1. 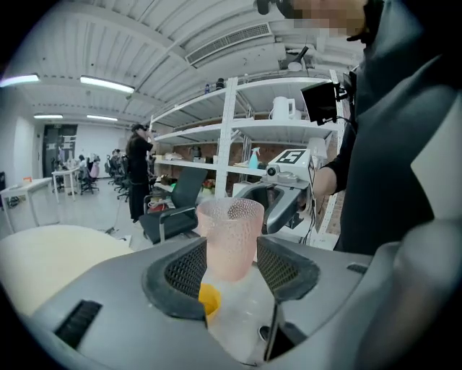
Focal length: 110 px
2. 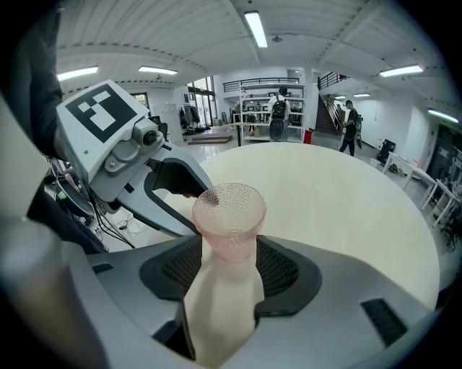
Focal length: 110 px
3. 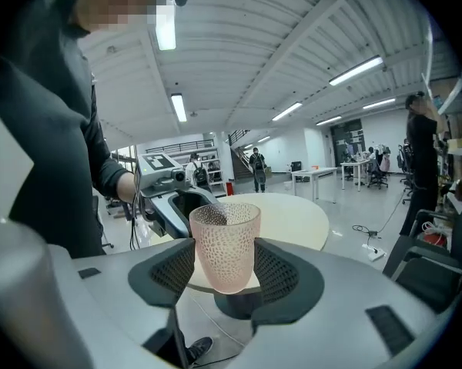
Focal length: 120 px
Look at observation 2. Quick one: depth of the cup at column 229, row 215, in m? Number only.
0.134

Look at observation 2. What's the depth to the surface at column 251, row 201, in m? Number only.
0.122

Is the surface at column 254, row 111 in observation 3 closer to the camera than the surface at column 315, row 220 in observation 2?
no

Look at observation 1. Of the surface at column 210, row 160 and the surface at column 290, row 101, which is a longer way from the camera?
surface at column 210, row 160

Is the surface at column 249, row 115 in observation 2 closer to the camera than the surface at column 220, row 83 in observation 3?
no

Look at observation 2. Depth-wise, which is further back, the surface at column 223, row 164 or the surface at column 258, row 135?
surface at column 258, row 135

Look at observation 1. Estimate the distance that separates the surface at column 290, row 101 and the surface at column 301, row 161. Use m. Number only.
1.007

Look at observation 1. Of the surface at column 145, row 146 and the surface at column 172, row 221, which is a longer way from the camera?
surface at column 145, row 146

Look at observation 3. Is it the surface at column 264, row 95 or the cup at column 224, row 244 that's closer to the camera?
cup at column 224, row 244

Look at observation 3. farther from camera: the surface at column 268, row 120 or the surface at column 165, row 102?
surface at column 268, row 120

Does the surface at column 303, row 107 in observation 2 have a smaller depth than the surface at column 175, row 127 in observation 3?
yes

